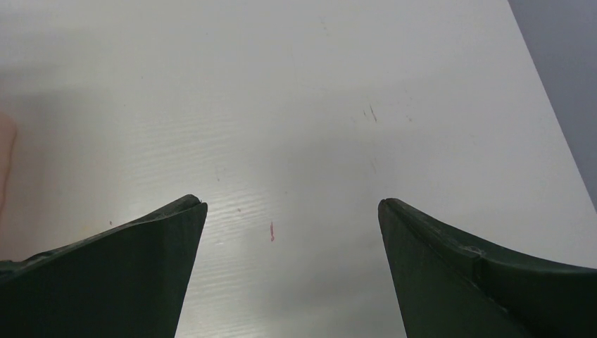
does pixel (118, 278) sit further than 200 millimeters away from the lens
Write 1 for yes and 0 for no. 0
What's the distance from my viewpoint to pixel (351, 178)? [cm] 27.8 centimeters
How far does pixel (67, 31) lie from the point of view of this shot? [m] 0.300 meters
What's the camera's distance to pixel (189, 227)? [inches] 5.2 inches
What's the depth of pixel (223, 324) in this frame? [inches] 9.6 inches
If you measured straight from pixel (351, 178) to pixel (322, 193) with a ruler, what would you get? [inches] 1.2 inches
